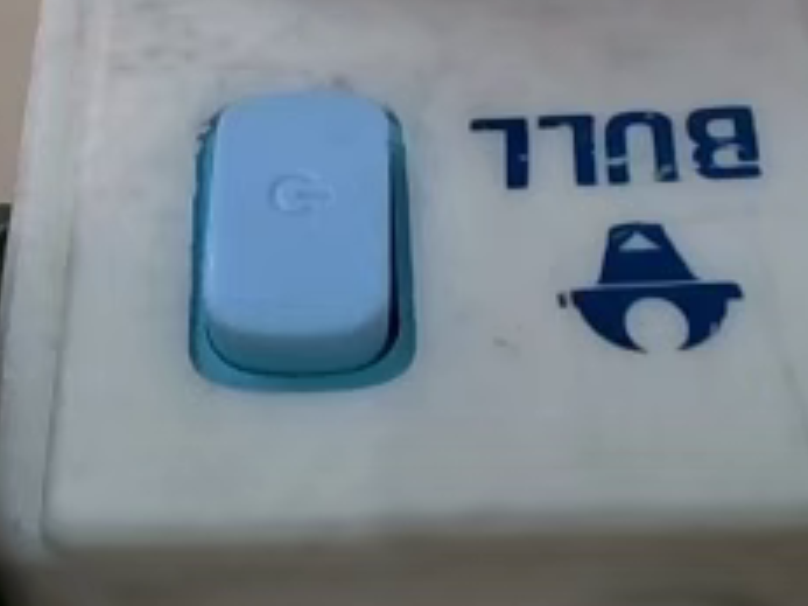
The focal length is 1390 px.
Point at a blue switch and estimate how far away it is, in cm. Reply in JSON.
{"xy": [295, 222], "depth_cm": 8.0}
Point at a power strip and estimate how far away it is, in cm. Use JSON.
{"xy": [470, 208], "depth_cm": 8.4}
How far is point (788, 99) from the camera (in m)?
0.089
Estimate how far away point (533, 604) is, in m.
0.077
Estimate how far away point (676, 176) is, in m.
0.085
